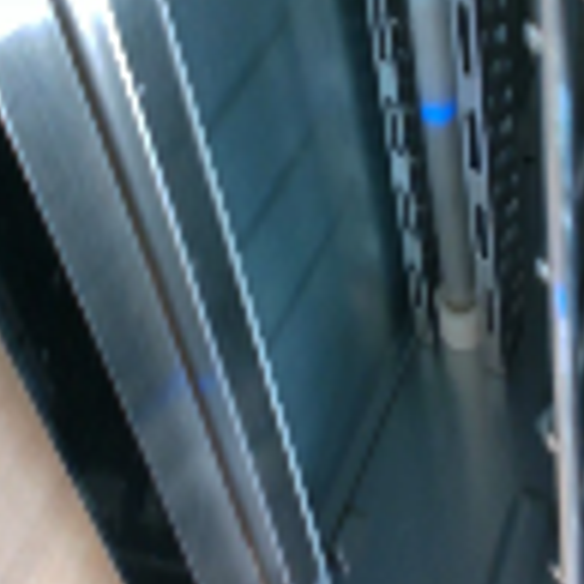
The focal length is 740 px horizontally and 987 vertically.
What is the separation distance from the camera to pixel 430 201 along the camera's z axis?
231 mm

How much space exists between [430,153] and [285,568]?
0.330ft

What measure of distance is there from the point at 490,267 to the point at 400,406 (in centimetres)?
4.4

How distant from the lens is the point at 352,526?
217 millimetres

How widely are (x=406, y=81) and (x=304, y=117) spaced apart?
40mm

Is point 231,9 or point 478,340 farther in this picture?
point 478,340

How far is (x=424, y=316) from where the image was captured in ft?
0.794

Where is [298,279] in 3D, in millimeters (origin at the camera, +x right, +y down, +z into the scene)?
(2, -2, 199)

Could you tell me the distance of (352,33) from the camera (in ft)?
0.679

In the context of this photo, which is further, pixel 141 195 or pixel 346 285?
pixel 346 285

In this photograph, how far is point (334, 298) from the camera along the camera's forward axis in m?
0.214

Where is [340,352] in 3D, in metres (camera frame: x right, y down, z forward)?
(0.014, 0.013, 0.220)

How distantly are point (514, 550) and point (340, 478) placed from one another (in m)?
0.052

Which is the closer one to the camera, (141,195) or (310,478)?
(141,195)

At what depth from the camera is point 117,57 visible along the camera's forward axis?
4.79 inches

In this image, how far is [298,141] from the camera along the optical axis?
193 millimetres

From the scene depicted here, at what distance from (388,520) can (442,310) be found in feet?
0.178

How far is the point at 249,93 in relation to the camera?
176 millimetres

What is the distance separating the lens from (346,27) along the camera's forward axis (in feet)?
0.671

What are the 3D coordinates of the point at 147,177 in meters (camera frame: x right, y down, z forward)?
(-0.025, -0.015, 0.130)
